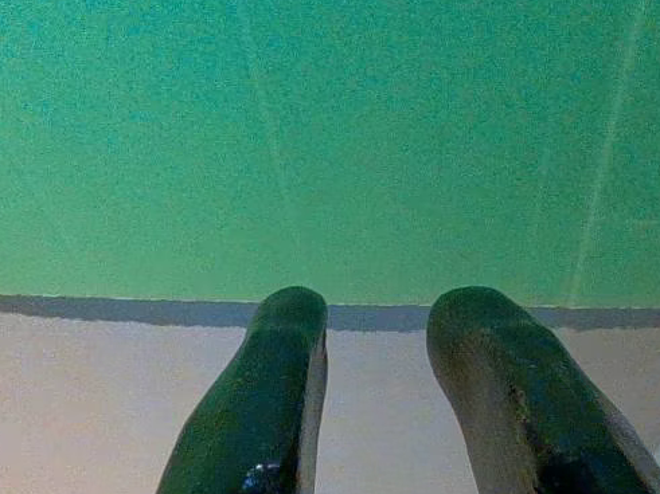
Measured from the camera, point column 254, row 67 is 17.3 centimeters away.
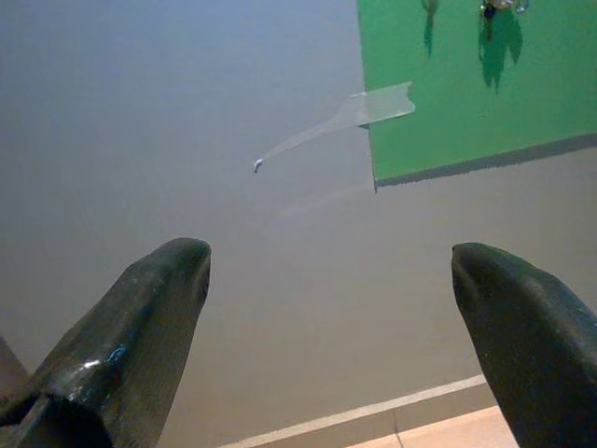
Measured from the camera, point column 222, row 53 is 45.9 centimeters away.
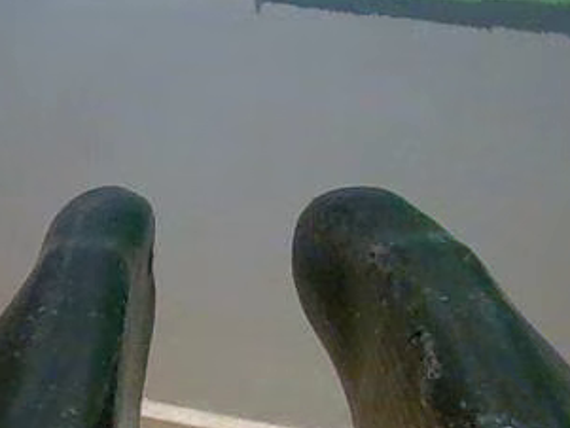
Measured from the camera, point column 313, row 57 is 53.6 centimeters away.
